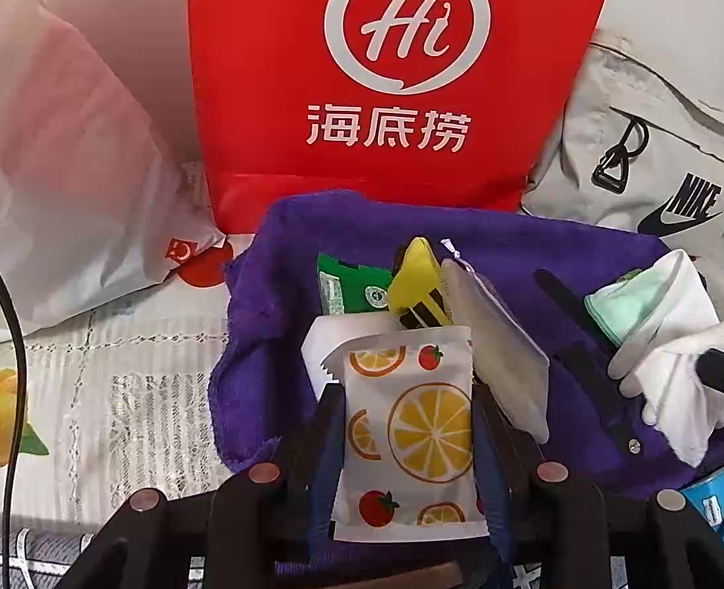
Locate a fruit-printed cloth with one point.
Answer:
(51,409)

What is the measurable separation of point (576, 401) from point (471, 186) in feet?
0.526

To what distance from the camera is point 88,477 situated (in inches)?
6.56

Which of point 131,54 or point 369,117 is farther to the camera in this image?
point 131,54

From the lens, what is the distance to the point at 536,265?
29.2 cm

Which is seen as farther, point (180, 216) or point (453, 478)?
point (180, 216)

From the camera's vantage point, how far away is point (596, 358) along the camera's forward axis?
0.247 metres

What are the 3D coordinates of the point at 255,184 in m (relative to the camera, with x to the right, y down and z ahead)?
(-0.070, -0.070, 0.250)

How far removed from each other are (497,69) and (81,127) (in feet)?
0.727

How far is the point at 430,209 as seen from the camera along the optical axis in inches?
10.41

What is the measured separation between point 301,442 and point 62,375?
0.201m

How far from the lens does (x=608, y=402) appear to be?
0.741 feet

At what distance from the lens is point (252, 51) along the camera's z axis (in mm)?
177

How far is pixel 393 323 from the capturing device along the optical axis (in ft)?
0.629

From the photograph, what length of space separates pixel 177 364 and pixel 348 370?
14.3 cm

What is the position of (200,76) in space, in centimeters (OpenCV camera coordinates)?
(-9.0, -11.6, 18.5)

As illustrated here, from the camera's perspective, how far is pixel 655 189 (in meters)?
0.267
